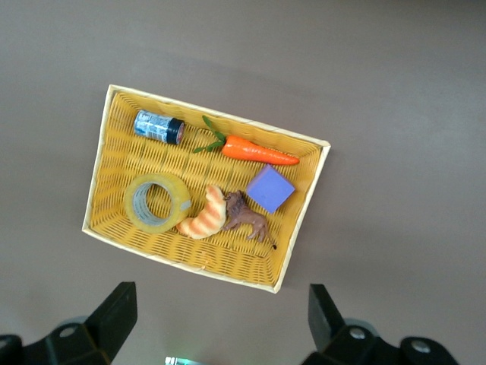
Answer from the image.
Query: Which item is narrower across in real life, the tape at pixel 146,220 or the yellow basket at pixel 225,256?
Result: The tape.
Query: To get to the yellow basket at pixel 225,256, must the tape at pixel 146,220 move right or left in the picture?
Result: Right.
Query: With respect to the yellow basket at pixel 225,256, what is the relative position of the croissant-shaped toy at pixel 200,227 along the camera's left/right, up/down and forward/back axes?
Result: Left by 1.8 inches, then up by 2.4 inches, then back by 0.9 inches.
